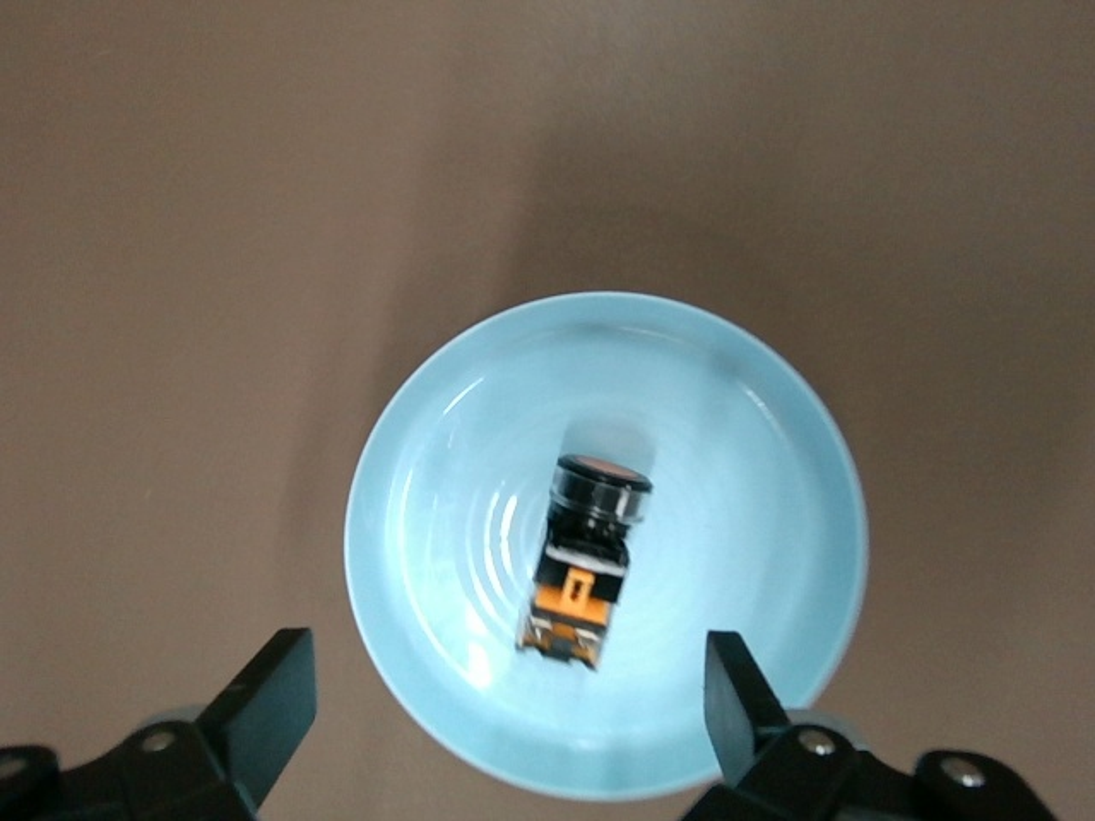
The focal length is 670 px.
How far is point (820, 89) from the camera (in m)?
0.23
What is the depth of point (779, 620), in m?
0.25
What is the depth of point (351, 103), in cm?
24.0
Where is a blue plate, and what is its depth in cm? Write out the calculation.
Location: (647, 383)
Edges: (401, 701), (805, 385)
Span in pixels = √((805 - 401)² + (701 - 385)²) = 513 px
True span ≈ 18.5 cm
Distance = focal length · true span / span in pixels = 670 · 18.5 / 513 = 24.2 cm
